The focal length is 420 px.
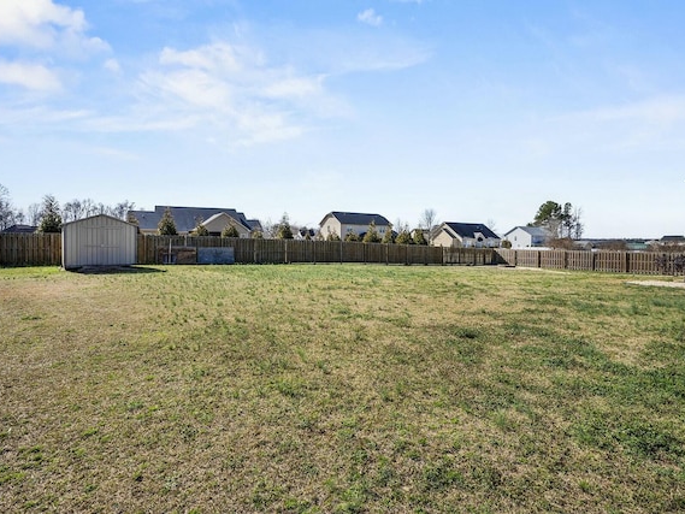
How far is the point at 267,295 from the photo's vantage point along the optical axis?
10.7 m

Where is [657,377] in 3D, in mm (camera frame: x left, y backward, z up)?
(-3591, -4905, -1375)

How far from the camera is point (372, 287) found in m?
13.1

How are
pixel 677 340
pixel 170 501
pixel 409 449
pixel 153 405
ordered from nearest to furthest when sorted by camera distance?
pixel 170 501 → pixel 409 449 → pixel 153 405 → pixel 677 340

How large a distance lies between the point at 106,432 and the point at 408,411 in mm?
2583

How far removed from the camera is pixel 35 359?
505 centimetres

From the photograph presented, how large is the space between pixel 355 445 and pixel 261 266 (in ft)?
66.2

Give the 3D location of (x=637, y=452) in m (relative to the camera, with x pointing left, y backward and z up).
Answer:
(-2.27, -3.31, -1.50)

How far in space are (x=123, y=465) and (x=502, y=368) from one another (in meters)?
4.14

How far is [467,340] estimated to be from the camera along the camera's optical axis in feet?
21.2

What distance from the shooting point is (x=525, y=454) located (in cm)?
324

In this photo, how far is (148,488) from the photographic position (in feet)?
8.78

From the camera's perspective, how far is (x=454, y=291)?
1217 cm

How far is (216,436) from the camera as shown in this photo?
335 centimetres

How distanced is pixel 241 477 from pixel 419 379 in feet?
8.10

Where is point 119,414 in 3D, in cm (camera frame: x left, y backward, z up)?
(196, -365, -139)

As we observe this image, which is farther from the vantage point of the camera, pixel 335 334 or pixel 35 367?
pixel 335 334

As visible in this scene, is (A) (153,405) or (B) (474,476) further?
(A) (153,405)

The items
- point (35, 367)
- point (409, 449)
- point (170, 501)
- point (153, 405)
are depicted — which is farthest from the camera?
point (35, 367)

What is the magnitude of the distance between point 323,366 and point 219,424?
1.74m

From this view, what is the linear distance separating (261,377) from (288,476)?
1.88 metres

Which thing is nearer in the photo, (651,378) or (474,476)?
(474,476)

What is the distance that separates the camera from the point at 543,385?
4631 mm
